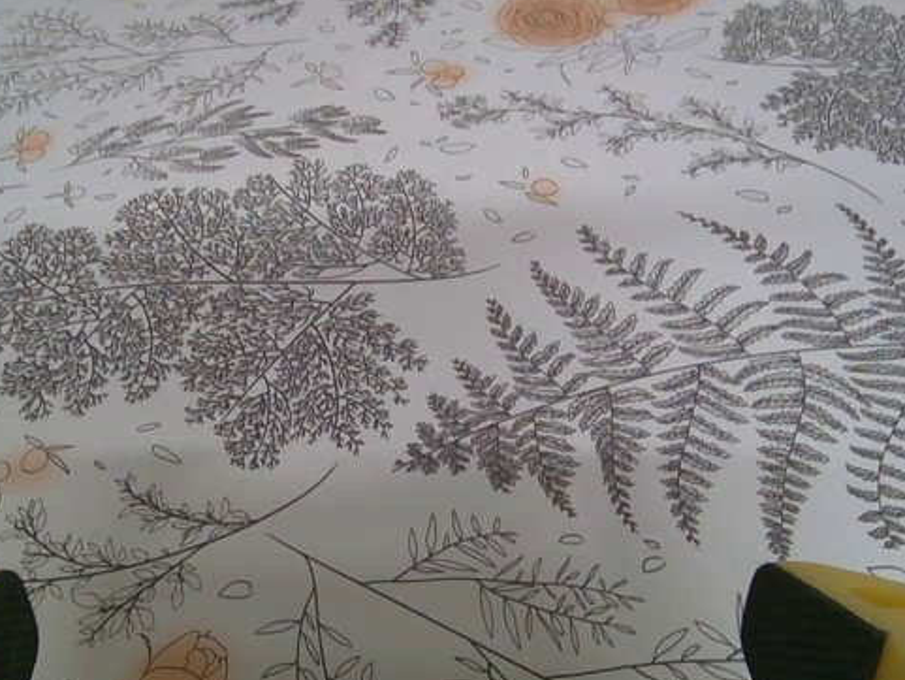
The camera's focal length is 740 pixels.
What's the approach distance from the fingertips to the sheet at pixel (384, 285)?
12.0 cm

